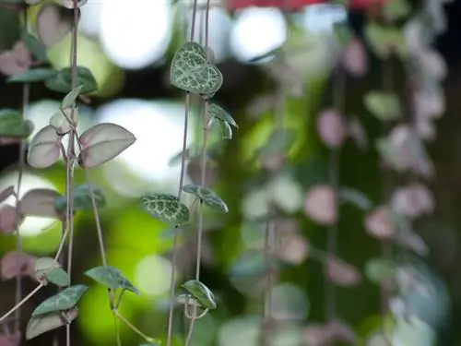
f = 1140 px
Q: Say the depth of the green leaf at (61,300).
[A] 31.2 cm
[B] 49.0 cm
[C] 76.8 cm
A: [A] 31.2 cm
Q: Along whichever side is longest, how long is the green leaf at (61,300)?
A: 1.7 cm
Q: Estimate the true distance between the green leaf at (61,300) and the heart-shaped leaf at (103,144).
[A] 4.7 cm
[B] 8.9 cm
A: [A] 4.7 cm
